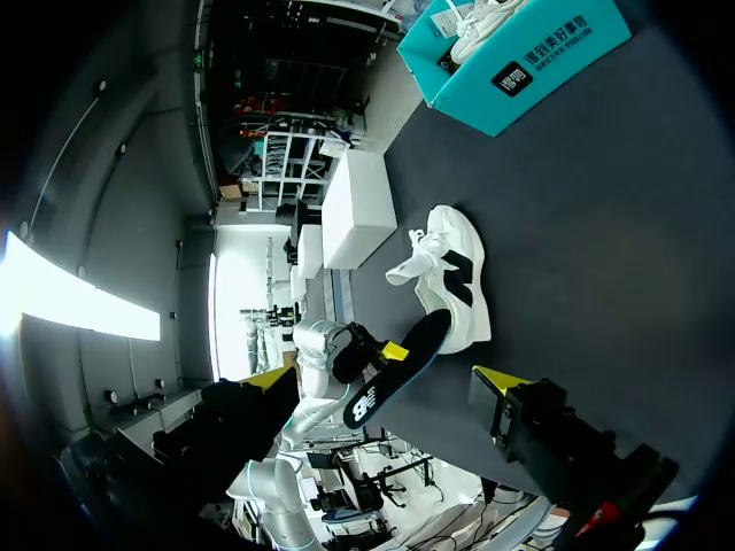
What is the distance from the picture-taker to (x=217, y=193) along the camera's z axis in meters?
4.120

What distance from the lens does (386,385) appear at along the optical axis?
0.352m

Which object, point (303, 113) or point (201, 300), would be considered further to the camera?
point (201, 300)

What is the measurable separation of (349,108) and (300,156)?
1.372 m

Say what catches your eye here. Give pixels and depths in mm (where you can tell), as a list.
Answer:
- open white box (357, 207): 659 mm
- teal shoebox (517, 52)
- insole (397, 370): 367 mm

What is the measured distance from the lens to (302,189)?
424.5 cm

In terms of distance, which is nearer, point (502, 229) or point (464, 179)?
point (502, 229)

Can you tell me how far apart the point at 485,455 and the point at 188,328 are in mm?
5097

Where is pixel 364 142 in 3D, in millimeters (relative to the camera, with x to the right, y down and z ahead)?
(-282, -1957, 2976)

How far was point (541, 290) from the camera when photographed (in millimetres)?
314

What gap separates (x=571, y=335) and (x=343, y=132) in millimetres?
3711

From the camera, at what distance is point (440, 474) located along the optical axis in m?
1.601

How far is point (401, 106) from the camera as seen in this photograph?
6.723 ft

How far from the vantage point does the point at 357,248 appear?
2.642 feet

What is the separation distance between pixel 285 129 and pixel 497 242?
3516mm

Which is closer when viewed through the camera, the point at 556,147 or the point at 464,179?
the point at 556,147

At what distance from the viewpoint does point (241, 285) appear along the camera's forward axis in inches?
162.71

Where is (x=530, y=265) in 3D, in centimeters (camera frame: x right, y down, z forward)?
(23.0, -2.6, 33.2)
